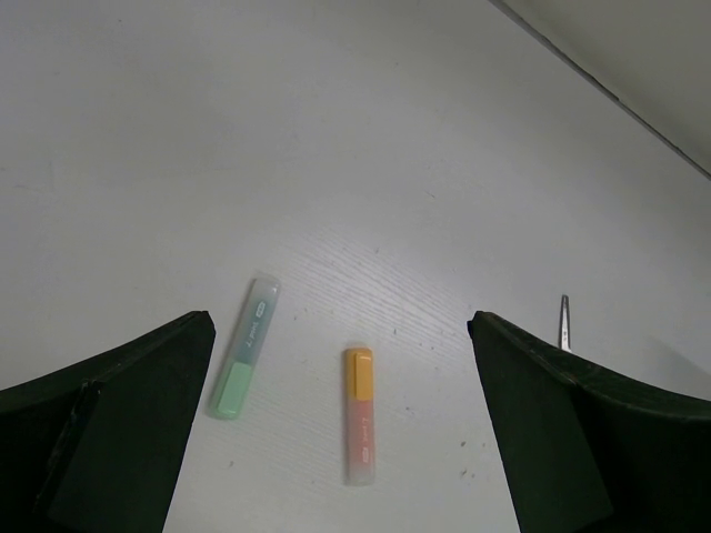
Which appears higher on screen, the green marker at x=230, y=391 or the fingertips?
the fingertips

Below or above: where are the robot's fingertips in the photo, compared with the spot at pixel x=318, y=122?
below

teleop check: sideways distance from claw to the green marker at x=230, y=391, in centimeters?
left 9.6 cm

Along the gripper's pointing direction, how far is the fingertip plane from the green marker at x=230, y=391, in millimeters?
63 mm

